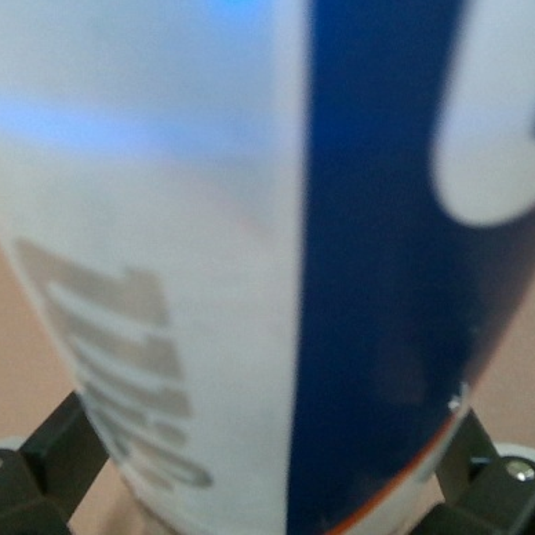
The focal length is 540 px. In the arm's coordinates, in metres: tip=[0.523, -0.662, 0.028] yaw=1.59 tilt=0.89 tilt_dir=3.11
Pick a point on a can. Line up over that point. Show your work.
Can: at (276, 127)
Going straight down, the gripper lands at: (272, 412)
Offset right in the image ≈ 0.000 m
Offset up in the image ≈ 0.032 m
Image right, in the arm's axes = (cos(yaw), sin(yaw)) = (cos(1.59), sin(1.59)) = (-0.019, 1.000)
Image up, in the arm's axes = (-sin(yaw), cos(yaw)) = (-1.000, -0.019)
Move = offset right × image right + offset up × image up = 0.000 × (-0.019, 1.000) + 0.032 × (-1.000, -0.019) = (-0.032, -0.001) m
Goal = tip + move = (0.523, -0.662) + (-0.032, -0.001) = (0.491, -0.663) m
Distance to move = √((-0.032)² + (-0.001)²) = 0.032 m
Lined up before the move (within 0.02 m)? 0.032 ≥ 0.02, so no
